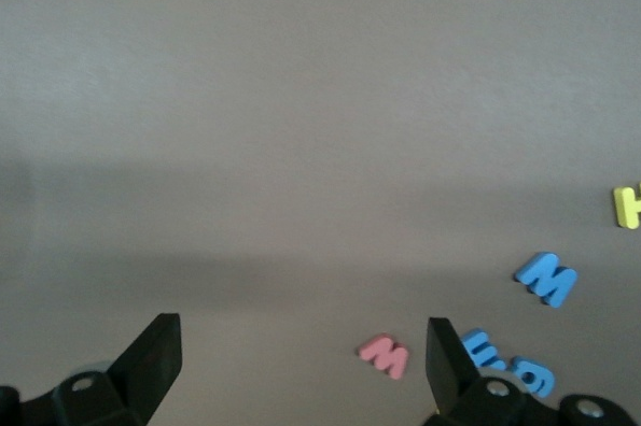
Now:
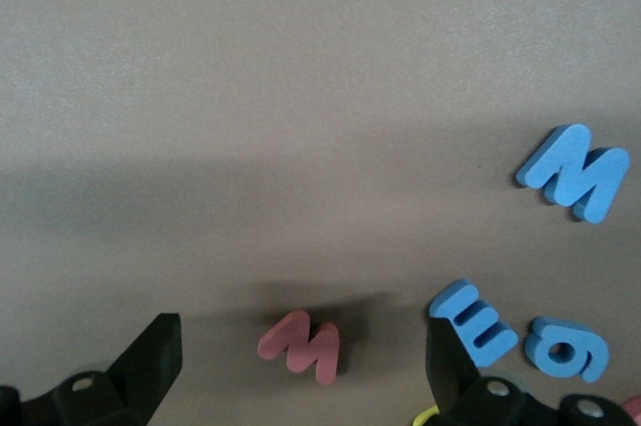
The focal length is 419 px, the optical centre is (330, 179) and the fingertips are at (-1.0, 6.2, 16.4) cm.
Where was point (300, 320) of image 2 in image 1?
[387, 339]
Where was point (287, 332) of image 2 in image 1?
[377, 346]
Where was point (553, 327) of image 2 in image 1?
[525, 362]
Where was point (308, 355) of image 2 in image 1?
[388, 361]
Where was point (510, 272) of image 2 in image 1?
[505, 328]
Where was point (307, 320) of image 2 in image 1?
[391, 340]
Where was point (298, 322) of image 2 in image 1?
[386, 341]
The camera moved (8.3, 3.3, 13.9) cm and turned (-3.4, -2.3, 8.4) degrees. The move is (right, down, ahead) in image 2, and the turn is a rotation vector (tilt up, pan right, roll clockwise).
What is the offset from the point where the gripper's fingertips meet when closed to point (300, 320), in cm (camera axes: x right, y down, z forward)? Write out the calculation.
Match in image 1: (387, 339)
Lens distortion: small
Corrected for the turn = (387, 339) rotated by (3.4, 2.3, -8.4) degrees = (424, 301)
Disparity in x = 424 - 300 = 124 px
Pixels from centre = 424 - 330 = 94 px
Depth = (focal length * move right - pixels from centre * move ahead) / disparity = (419 * 8.3 - 94 * 13.9) / 124 = (3477.7 - 1306.6) / 124 = 2171.1 / 124 = 17.5 cm
Right of the camera = (x - centre x) * depth / focal length = (300 - 330) * 17.5 / 419 = -1.3 cm
Down from the camera = (y - centre y) * depth / focal length = (320 - 179) * 17.5 / 419 = 5.9 cm
Offset = (right, down, depth) - fingertips = (-1.3, 5.9, 17.5) - (-1.0, 6.2, 16.4) = (-0.3, -0.3, 1.1) cm
Would the fingertips close on that exact spot? maybe
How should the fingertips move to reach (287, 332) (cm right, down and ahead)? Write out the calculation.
Match in image 1: (377, 346)
Lens distortion: small
Corrected for the turn = (377, 346) rotated by (3.4, 2.3, -8.4) degrees = (415, 309)
Disparity in x = 415 - 287 = 128 px
Pixels from centre = 415 - 330 = 85 px
Depth = (focal length * move right - pixels from centre * move ahead) / disparity = (419 * 8.3 - 85 * 13.9) / 128 = (3477.7 - 1181.5) / 128 = 2296.2 / 128 = 17.9 cm
Right of the camera = (x - centre x) * depth / focal length = (287 - 330) * 17.9 / 419 = -1.8 cm
Down from the camera = (y - centre y) * depth / focal length = (332 - 179) * 17.9 / 419 = 6.5 cm
Offset = (right, down, depth) - fingertips = (-1.8, 6.5, 17.9) - (-1.0, 6.2, 16.4) = (-0.8, 0.3, 1.5) cm
Would the fingertips close on that exact spot? no
